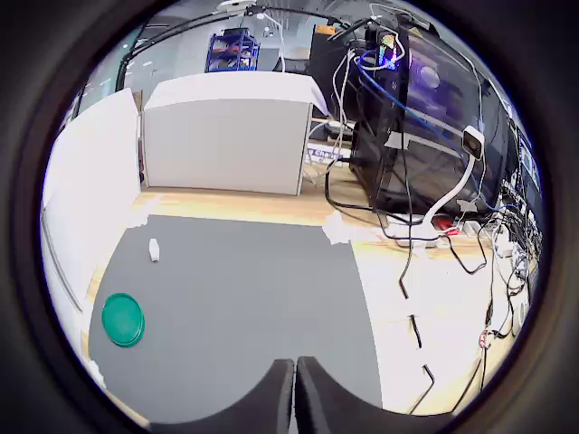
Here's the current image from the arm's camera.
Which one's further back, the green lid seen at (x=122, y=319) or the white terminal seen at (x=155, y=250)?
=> white terminal
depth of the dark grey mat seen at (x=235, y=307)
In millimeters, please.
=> 281
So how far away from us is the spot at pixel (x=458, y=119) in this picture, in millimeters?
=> 347
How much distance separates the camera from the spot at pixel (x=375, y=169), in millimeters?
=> 472
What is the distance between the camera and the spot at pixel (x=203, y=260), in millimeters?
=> 337
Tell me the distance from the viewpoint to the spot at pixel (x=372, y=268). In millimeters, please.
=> 357
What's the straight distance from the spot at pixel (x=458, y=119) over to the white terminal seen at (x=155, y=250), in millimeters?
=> 600
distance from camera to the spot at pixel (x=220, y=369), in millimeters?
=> 210
